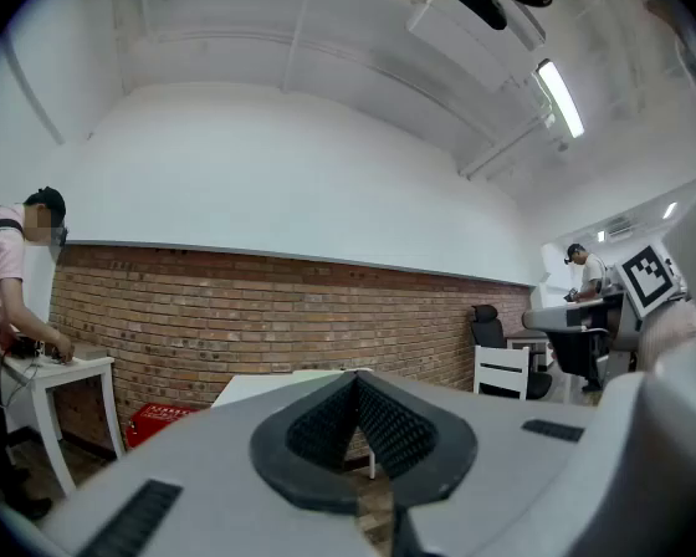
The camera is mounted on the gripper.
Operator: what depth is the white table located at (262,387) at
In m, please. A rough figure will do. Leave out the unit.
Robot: 0.8
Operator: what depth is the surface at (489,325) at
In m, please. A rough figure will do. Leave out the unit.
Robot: 1.5
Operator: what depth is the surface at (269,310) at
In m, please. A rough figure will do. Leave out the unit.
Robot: 1.0
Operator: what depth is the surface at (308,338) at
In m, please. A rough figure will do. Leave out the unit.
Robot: 1.1
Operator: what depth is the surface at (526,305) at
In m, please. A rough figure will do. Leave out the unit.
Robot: 2.2
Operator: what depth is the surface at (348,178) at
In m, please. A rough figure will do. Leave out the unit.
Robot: 1.3
